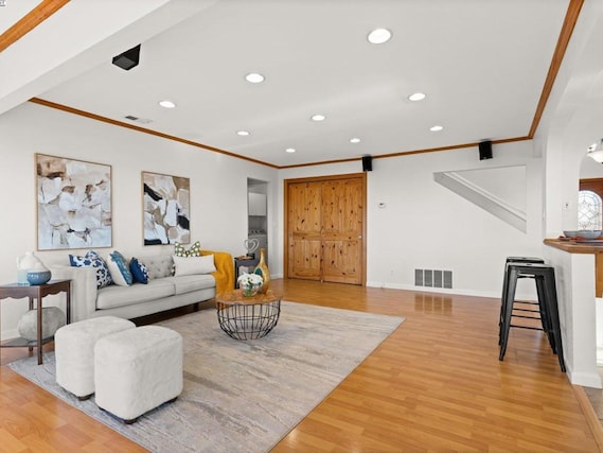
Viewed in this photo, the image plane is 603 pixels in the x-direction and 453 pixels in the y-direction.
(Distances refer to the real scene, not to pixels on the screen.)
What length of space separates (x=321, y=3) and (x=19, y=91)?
2377 millimetres

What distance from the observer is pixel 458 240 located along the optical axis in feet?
17.7

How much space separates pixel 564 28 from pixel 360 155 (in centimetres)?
401

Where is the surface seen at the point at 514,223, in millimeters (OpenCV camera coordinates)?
(3475, -52, 5095)

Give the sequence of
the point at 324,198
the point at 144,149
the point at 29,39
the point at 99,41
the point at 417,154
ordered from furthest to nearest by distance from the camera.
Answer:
the point at 324,198 > the point at 417,154 > the point at 144,149 > the point at 29,39 > the point at 99,41

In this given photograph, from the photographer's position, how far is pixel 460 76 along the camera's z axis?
2.87 m

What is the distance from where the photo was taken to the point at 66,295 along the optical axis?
3.17 metres

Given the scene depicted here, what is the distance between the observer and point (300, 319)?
154 inches

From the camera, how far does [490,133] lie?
459cm

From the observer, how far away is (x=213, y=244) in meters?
5.56

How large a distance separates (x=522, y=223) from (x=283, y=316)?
413 centimetres

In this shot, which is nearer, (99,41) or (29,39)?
(99,41)

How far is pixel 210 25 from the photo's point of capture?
216 centimetres

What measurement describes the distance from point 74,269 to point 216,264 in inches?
72.8

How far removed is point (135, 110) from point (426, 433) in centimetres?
421

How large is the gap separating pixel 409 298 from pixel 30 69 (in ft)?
17.0

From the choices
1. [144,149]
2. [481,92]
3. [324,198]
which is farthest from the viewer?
[324,198]

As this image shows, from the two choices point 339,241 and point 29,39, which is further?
point 339,241

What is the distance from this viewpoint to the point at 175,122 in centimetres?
421

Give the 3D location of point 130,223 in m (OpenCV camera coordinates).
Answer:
(-2.33, -0.04, 4.33)

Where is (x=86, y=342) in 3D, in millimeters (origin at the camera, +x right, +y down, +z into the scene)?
(-1411, 758, 2084)

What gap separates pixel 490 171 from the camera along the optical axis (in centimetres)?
673
